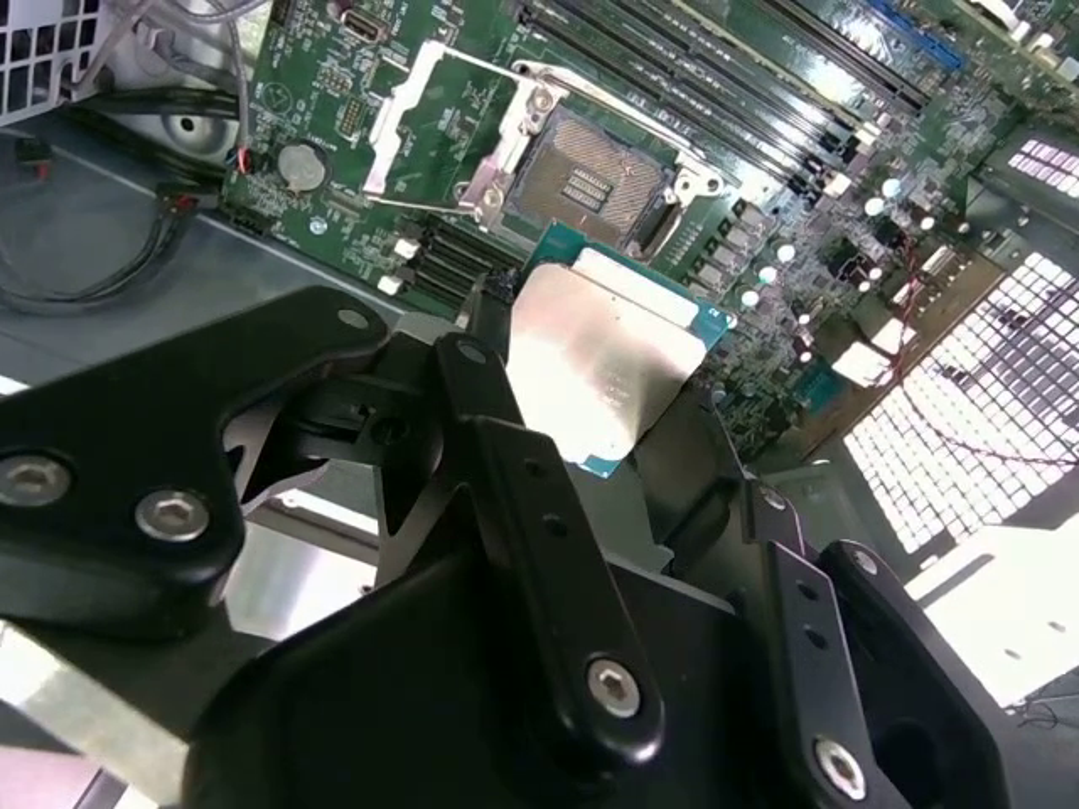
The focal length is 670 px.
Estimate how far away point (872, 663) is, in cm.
10.0
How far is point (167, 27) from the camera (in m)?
0.276
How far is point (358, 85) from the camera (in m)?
0.272
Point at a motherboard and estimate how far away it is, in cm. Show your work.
Position in the image: (769, 152)
Endpoints: (253, 228), (968, 228)
Apparent size = 968 - 253 = 715 px
Real size ≈ 32.1 cm
Depth = focal length * real size / apparent size = 670 * 32.1 / 715 = 30.1 cm
